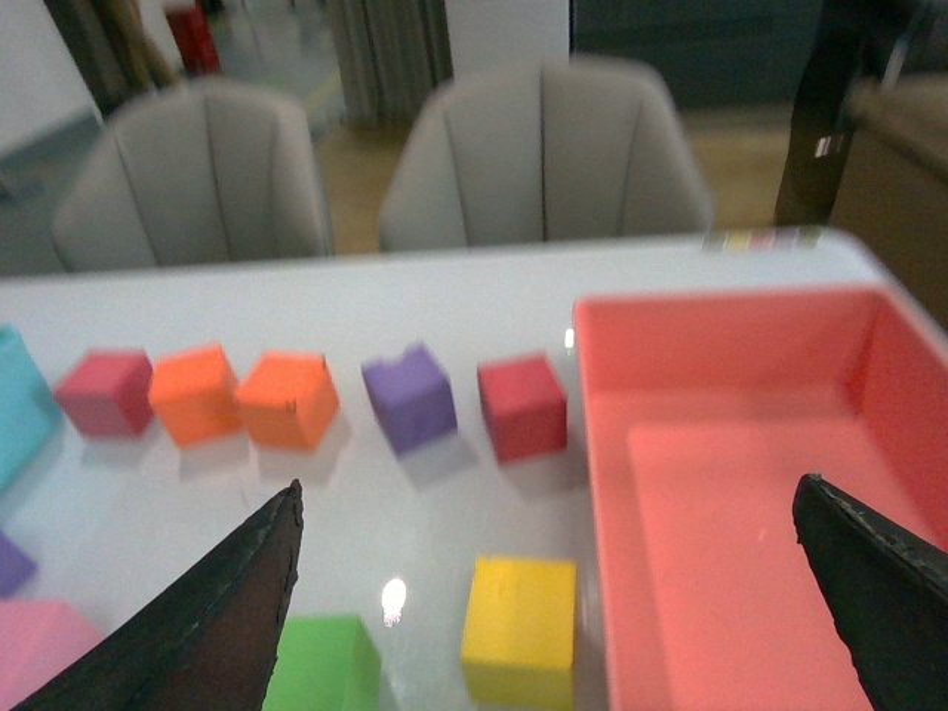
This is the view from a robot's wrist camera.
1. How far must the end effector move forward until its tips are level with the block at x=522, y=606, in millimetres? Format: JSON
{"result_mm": 140}
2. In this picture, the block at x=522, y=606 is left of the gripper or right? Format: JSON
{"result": "right"}
